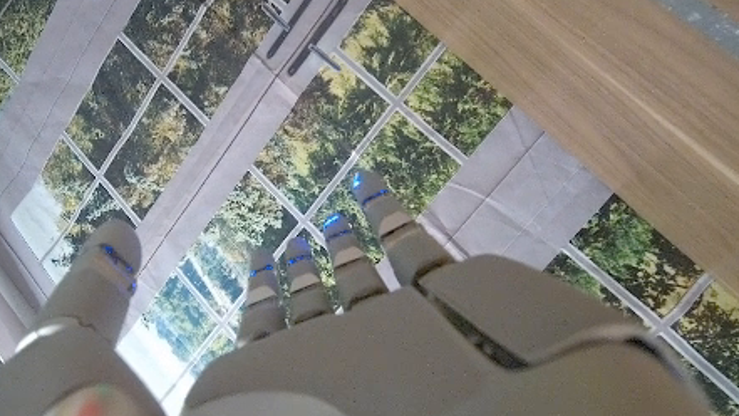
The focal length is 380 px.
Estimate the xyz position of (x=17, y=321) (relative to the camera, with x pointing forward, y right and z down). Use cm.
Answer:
(57.0, -64.3, 19.0)

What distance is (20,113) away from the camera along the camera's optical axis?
609mm

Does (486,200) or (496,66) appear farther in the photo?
(486,200)

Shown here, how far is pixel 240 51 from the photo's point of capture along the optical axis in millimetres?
555

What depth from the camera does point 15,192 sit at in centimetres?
60.5

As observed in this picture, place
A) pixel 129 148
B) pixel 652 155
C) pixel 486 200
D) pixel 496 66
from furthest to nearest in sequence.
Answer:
pixel 129 148 > pixel 486 200 > pixel 496 66 > pixel 652 155

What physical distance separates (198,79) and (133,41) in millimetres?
146

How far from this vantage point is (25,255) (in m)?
0.591

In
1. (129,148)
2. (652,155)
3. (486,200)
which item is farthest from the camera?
(129,148)

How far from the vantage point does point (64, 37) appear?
0.597 metres

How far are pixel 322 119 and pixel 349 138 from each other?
4.6cm

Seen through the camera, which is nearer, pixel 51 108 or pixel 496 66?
pixel 496 66

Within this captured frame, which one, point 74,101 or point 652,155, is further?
point 74,101

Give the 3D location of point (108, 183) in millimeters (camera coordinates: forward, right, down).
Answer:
(577, -452, -40)

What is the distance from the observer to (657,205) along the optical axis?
0.446 meters

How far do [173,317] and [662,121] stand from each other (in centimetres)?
61.4

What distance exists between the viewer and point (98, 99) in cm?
58.5

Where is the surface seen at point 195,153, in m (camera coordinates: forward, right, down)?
(0.559, -0.279, -0.080)

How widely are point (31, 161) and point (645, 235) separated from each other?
3.136 feet

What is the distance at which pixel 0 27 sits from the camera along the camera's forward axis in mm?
625

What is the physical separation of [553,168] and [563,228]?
2.69 inches

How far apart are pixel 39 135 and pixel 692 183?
2.997 ft

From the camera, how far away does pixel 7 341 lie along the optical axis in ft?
1.851
